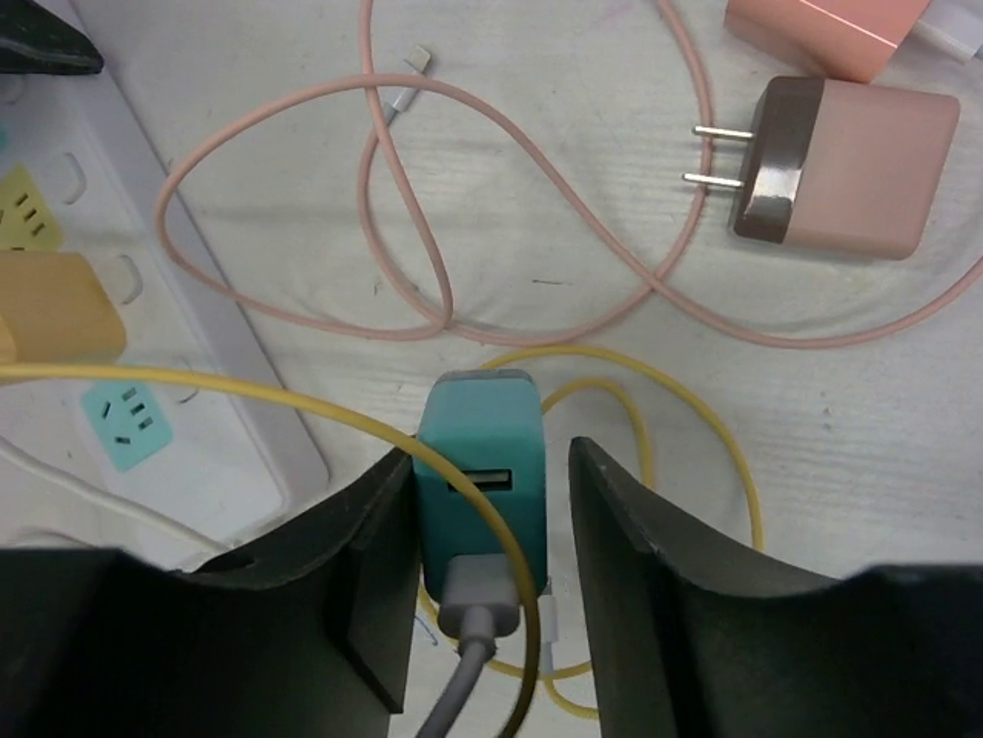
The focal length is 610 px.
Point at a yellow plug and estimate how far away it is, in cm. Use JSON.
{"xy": [54, 306], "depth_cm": 20.1}
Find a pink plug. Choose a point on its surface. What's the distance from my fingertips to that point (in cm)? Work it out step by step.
Where the fingertips would meet: pixel (498, 451), depth ≈ 14.9 cm
Pink plug: pixel (836, 168), depth ≈ 14.9 cm
Forward = object depth - fingertip depth = 14.9 - 14.9 = 0.0 cm
Right of the fingertips ≈ 8.4 cm
Down from the fingertips ≈ -7.0 cm
Total distance = sqrt(forward^2 + right^2 + down^2) = sqrt(0.0^2 + 8.4^2 + (-7.0)^2) = 10.9 cm
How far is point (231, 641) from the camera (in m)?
0.05
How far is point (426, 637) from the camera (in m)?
0.24
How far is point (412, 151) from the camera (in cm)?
20.8
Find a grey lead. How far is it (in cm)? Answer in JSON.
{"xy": [470, 644], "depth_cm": 10.3}
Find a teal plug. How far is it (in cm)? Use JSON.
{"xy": [478, 422], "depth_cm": 12.4}
